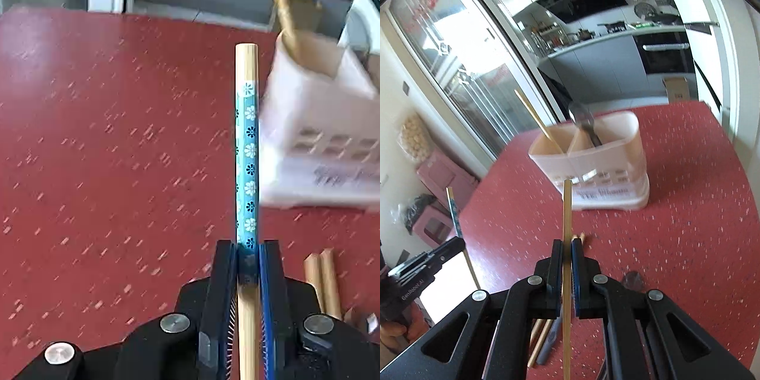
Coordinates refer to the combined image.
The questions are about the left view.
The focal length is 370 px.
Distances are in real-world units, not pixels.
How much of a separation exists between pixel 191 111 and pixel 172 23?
235 mm

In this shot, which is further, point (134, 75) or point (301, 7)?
point (301, 7)

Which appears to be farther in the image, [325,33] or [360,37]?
[325,33]

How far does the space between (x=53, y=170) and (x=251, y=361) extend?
0.840 ft

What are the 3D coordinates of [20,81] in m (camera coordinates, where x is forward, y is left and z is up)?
(0.406, 0.210, 0.124)

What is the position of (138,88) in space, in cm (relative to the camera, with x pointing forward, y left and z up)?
(41.8, 6.1, 11.5)

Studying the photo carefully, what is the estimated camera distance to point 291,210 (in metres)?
0.318

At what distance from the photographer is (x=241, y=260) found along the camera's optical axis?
0.399 ft

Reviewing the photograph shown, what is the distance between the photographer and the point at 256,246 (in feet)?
0.403

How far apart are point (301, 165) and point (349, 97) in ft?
0.241

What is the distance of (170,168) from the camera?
1.111 feet

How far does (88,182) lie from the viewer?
0.317 m

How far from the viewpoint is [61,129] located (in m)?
0.358

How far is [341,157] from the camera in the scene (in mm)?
274

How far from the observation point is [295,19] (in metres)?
1.676

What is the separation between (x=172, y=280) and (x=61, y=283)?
8.0 cm

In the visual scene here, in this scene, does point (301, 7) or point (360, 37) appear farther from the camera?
point (301, 7)
